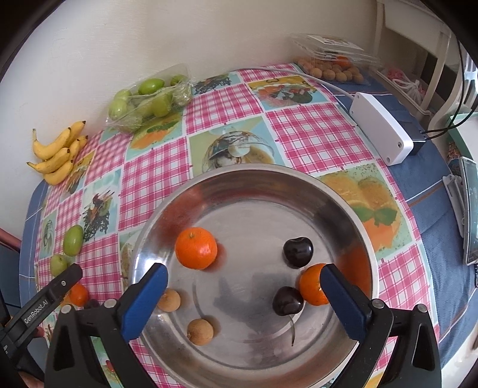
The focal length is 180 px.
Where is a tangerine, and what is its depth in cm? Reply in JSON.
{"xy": [194, 247], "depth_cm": 15.7}
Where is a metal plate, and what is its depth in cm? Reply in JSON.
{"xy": [253, 208], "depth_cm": 19.4}
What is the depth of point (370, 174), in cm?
18.9
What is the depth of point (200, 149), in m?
0.243
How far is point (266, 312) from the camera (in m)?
0.154
